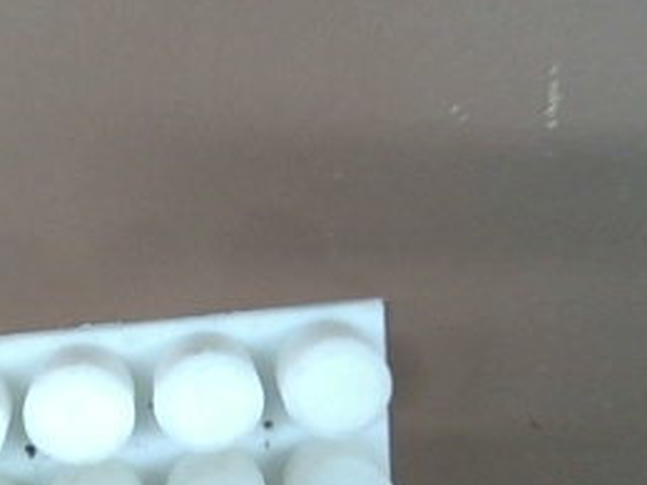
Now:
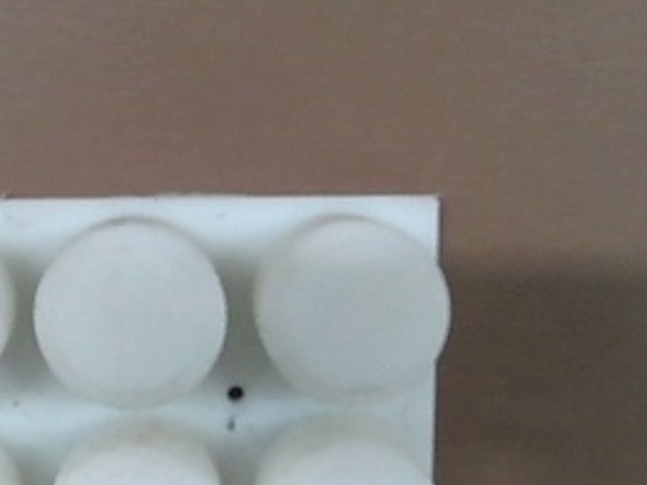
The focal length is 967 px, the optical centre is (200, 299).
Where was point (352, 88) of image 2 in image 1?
out of view
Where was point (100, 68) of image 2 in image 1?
out of view
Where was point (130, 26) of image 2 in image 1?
out of view
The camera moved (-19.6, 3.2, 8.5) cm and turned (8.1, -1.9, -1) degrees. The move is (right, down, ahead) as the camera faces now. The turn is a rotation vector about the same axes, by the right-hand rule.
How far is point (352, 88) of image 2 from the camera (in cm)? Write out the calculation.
Same point in image 1: out of view, so can't triangulate
Depth ≈ 15.5 cm
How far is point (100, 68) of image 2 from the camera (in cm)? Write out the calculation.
Same point in image 1: out of view, so can't triangulate
Depth ≈ 15.3 cm
